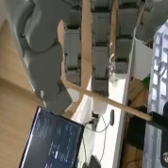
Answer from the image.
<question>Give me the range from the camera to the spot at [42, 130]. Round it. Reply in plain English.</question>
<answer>I'd estimate 0.84 m.</answer>
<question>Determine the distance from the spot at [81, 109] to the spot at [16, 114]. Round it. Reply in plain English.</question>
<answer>Just about 1.96 m.</answer>
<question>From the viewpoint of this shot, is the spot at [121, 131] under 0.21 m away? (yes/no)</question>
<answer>No.</answer>
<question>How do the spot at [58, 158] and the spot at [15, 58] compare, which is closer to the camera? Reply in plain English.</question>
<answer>The spot at [58, 158] is in front.</answer>
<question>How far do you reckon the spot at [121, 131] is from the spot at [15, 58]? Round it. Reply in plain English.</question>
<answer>Roughly 2.72 m.</answer>
